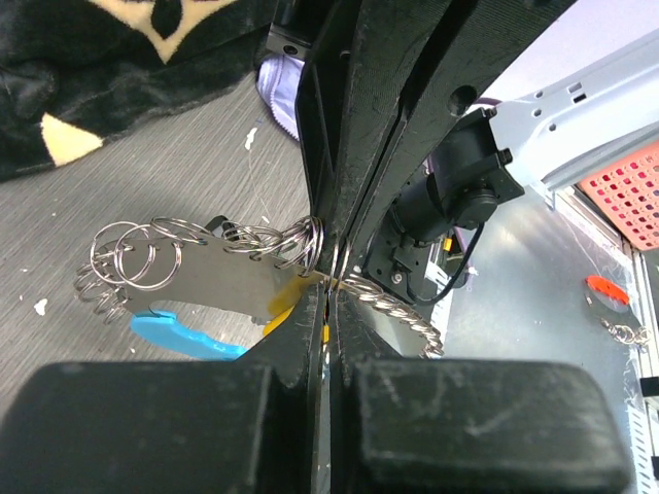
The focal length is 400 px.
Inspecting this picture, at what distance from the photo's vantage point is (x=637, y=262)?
77.6 cm

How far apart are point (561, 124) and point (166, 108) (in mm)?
328

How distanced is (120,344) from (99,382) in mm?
276

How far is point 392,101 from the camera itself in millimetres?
119

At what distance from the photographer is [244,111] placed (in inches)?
16.41

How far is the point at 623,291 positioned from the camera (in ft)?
2.245

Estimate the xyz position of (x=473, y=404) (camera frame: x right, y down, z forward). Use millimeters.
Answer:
(12, 13, 32)

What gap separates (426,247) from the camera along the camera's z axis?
458 millimetres

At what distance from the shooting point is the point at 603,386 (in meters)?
0.547

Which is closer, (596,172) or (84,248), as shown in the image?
(84,248)

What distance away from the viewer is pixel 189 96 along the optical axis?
0.378m

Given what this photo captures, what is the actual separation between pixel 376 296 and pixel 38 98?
0.299 m

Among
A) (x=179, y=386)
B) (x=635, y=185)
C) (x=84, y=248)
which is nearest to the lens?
(x=179, y=386)

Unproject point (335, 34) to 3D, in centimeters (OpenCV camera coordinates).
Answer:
(0.2, -7.1, 13.3)

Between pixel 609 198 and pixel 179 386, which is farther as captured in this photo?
pixel 609 198

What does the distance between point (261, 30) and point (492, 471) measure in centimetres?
46.7

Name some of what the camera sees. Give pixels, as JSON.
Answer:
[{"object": "yellowish tag", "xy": [275, 324]}, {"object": "blue fob", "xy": [175, 330]}]

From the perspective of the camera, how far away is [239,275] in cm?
15.0
